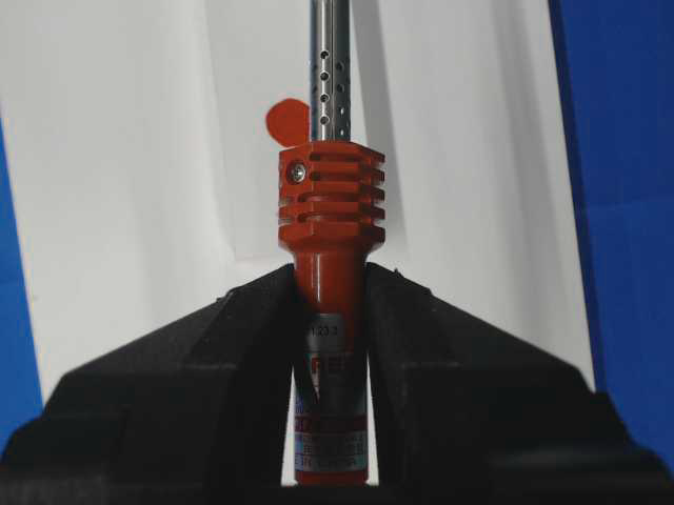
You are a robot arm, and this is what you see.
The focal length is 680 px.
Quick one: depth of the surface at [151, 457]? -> 2.7 inches.
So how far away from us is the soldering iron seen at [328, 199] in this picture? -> 5.8 inches.
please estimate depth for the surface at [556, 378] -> 3.1 inches.
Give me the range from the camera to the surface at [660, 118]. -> 11.6 inches.
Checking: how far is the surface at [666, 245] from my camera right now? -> 11.7 inches.
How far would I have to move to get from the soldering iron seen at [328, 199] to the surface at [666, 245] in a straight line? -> 8.2 inches.
